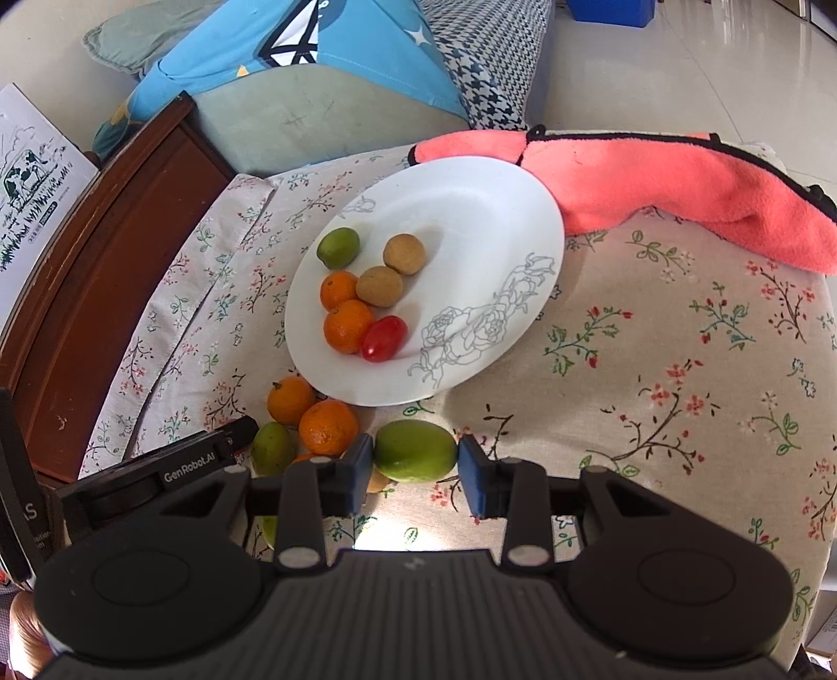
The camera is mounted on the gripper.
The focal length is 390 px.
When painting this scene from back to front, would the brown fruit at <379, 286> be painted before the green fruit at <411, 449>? yes
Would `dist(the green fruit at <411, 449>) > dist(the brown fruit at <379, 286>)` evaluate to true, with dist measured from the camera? no
